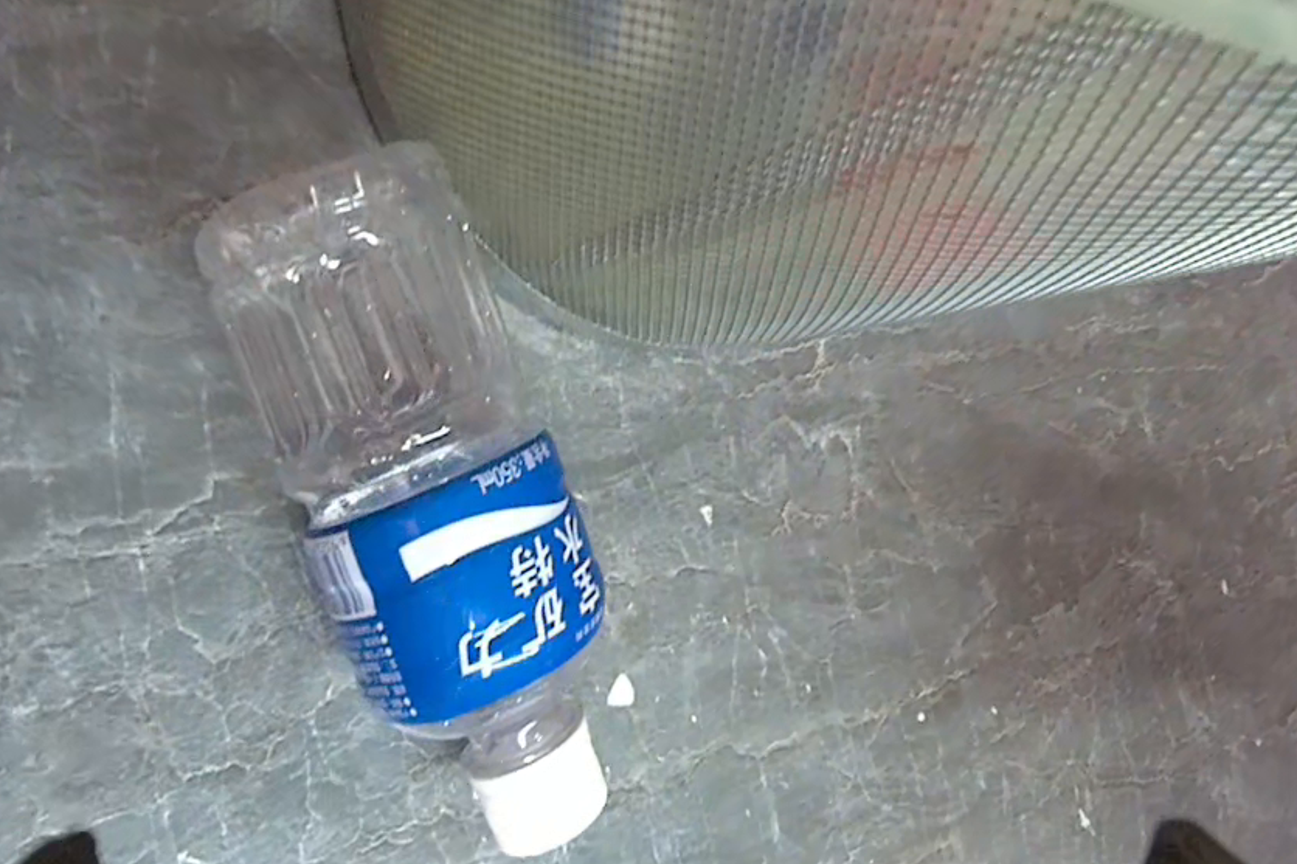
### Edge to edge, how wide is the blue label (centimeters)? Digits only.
5.9

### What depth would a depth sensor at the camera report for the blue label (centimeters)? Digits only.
23.0

